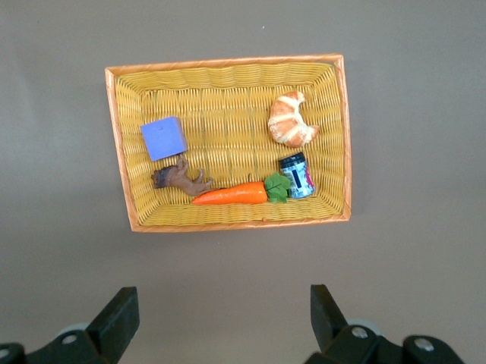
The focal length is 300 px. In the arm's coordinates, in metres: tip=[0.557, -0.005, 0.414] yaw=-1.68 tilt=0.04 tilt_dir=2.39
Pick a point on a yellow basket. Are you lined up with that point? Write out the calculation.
Yellow basket: at (222, 98)
Spot straight below the gripper: (241, 184)
Offset right in the picture ~ -0.036 m
Offset up in the picture ~ 0.159 m
Picture right, in the arm's axes = (cos(yaw), sin(yaw)) = (cos(-1.68), sin(-1.68)) = (-0.109, -0.994)
Picture up, in the arm's axes = (-sin(yaw), cos(yaw)) = (0.994, -0.109)
Move = offset right * picture right + offset up * picture up = -0.036 * (-0.109, -0.994) + 0.159 * (0.994, -0.109) = (0.162, 0.018) m
Goal = tip + move = (0.557, -0.005) + (0.162, 0.018) = (0.719, 0.013) m
Length of the move = sqrt(0.162**2 + 0.018**2) = 0.163 m
Lined up (within 0.02 m)? 0.163 >= 0.02, so no
